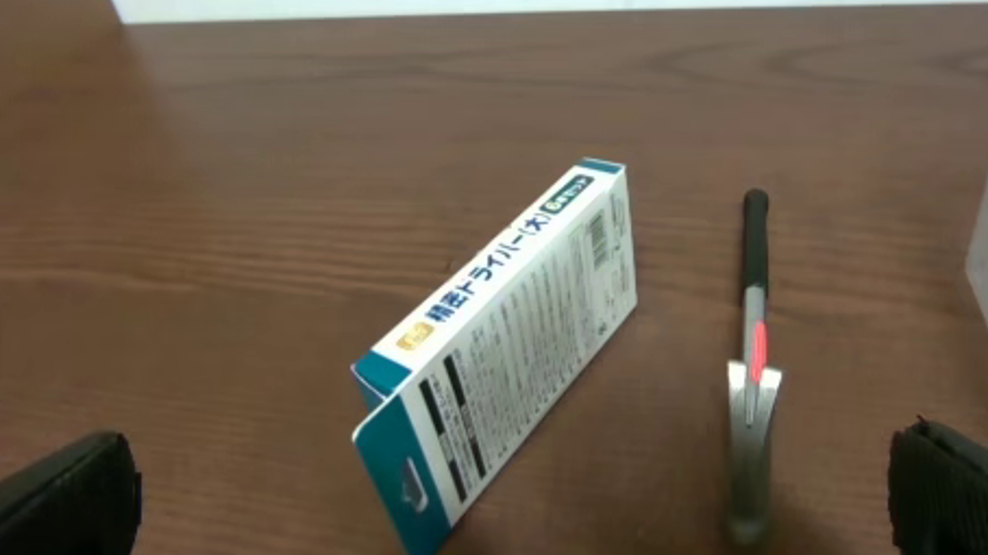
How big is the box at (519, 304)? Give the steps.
Physical size ≈ 14.5 cm
Edges: (375, 482), (625, 175)
Size in the image = √((625 − 375)² + (482 − 175)²) = 396 px
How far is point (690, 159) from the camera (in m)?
0.420
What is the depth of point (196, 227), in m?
0.412
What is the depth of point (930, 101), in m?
0.448
